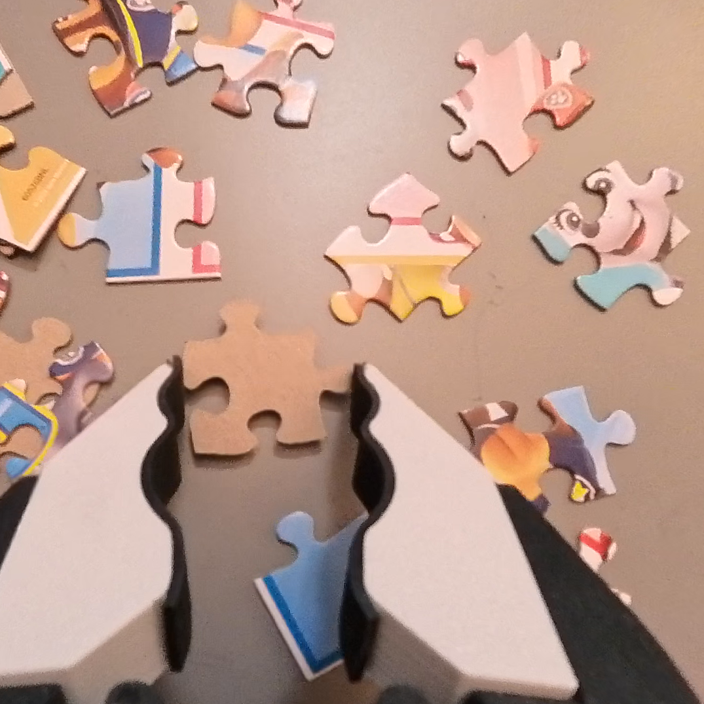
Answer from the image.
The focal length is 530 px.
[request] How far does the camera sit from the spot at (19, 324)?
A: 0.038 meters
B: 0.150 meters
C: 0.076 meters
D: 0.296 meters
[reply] B
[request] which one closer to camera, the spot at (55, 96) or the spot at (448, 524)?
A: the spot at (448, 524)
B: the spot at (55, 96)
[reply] A
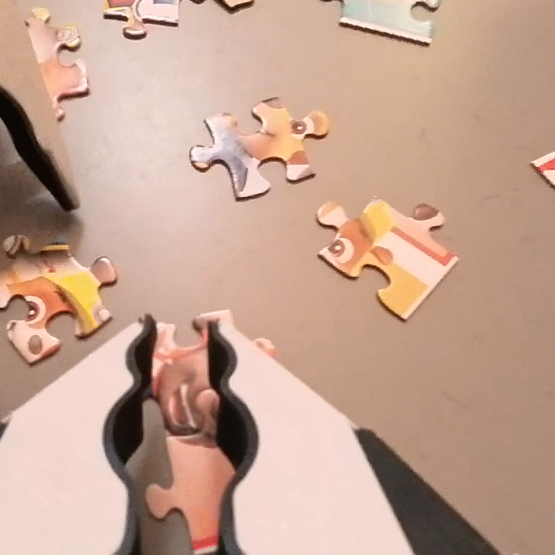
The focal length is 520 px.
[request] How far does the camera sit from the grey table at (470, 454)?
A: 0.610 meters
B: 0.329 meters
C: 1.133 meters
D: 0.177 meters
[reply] D
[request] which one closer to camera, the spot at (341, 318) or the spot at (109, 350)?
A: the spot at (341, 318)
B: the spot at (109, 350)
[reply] B
